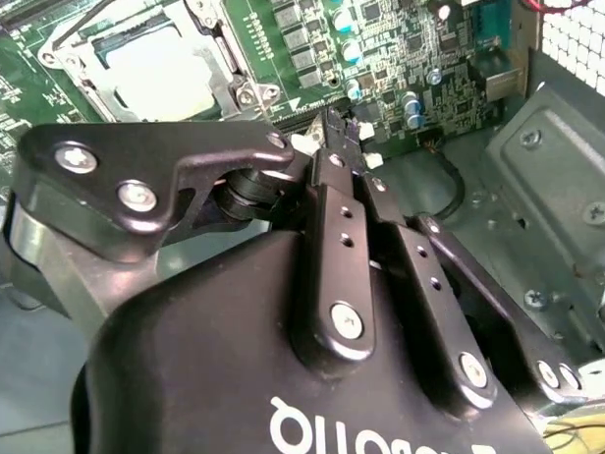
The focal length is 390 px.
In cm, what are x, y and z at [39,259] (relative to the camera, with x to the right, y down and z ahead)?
(-5.1, 0.6, 7.4)

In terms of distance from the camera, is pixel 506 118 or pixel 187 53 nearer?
pixel 187 53

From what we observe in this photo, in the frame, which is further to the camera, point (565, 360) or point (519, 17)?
point (519, 17)

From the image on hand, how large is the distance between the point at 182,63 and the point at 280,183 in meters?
0.10

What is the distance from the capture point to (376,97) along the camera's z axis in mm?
207

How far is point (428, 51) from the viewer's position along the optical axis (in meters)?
0.19

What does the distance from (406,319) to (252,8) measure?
0.509 feet

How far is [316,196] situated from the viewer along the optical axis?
0.349ft

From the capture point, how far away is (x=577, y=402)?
0.09 metres

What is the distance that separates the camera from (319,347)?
2.54 inches

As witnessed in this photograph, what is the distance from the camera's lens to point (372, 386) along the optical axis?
70 mm

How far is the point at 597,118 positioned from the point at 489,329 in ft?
0.28

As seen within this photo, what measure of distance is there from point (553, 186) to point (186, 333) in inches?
5.33

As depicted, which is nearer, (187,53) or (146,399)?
(146,399)

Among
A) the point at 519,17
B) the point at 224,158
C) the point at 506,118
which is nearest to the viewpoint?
the point at 224,158

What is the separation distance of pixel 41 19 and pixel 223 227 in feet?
0.48

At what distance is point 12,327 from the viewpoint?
252mm

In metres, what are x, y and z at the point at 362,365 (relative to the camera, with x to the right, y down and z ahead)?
(0.011, 0.026, 0.073)

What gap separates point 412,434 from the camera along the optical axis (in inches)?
2.61

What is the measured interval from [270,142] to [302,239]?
37 millimetres

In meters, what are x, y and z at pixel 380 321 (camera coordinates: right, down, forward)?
(0.017, 0.021, 0.086)

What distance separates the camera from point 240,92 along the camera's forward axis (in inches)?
7.74

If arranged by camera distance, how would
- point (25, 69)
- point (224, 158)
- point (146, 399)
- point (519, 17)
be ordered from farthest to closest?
point (25, 69) > point (519, 17) > point (224, 158) > point (146, 399)
